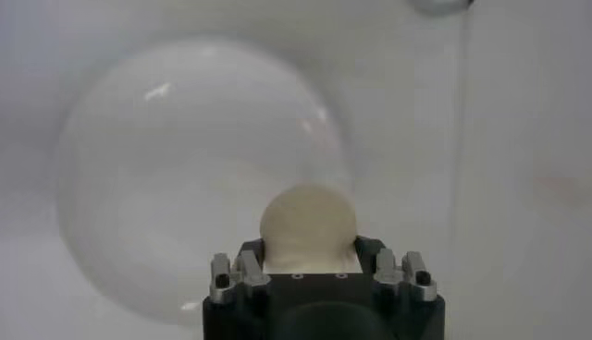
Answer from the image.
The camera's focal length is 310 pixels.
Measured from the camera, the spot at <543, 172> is 38.5cm away.
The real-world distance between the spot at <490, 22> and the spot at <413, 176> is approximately 23.1cm.
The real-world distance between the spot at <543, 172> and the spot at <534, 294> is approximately 15.4cm.
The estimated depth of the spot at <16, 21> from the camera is 30.7cm.
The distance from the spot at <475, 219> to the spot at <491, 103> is 15.8cm.
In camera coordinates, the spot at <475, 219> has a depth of 41.9cm.
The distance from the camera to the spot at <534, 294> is 38.4cm.
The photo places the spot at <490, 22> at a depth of 40.8cm.
